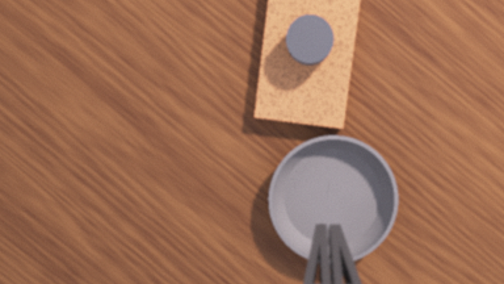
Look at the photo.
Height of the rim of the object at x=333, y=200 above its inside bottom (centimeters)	1.5
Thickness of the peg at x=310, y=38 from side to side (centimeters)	3.2
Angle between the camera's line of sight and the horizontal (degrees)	84
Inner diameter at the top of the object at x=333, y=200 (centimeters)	8.8
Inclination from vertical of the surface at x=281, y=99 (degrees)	90
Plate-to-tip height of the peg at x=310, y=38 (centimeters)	2.1
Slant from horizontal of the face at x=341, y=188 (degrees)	0
